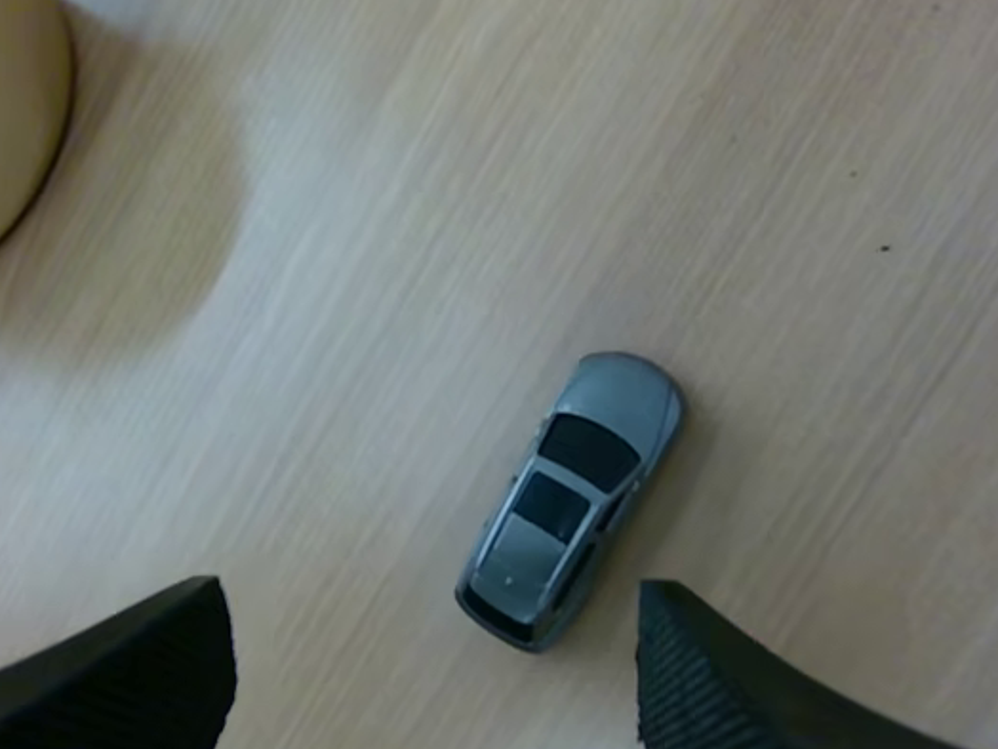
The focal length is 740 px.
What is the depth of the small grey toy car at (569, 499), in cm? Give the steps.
Physical size: about 6.3 cm
Endpoints: (496, 634), (645, 361)
Size in pixels = sqrt((645 - 496)^2 + (634 - 361)^2) = 311 px
Distance from the camera = focal length * physical size / size in pixels = 740 * 6.3 / 311 = 15.0 cm
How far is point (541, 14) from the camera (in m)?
0.19
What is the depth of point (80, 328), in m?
0.23
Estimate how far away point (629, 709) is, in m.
0.15
